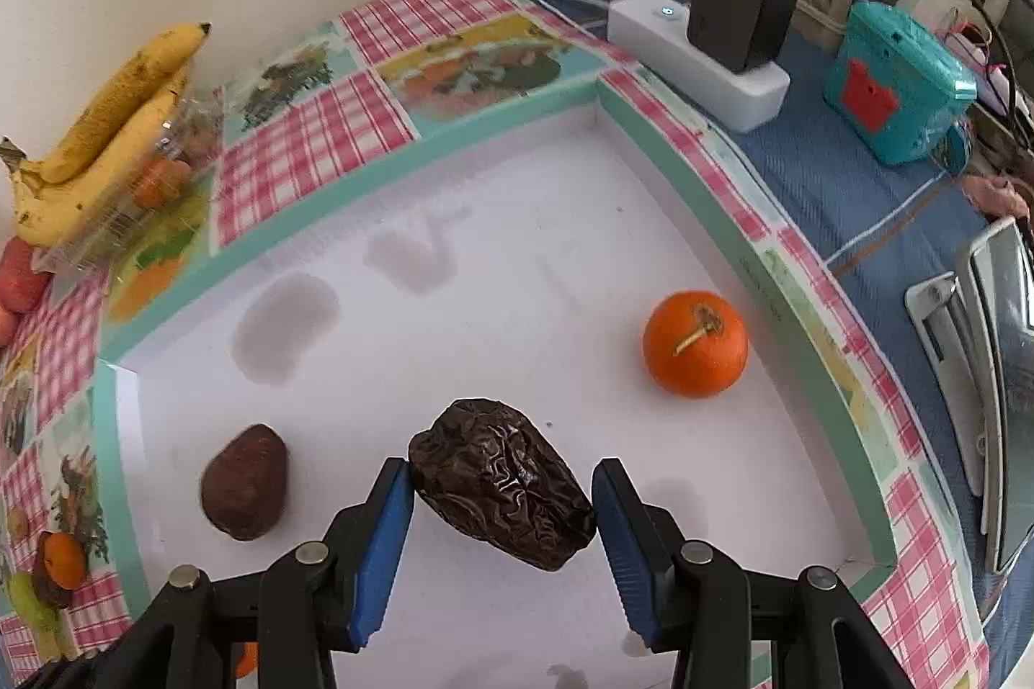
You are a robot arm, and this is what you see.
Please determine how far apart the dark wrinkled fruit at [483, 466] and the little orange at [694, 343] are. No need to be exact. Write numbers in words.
Seven centimetres.
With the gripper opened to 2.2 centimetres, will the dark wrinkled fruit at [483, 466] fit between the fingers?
No.
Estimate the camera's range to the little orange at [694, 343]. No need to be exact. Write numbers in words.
Twelve centimetres.
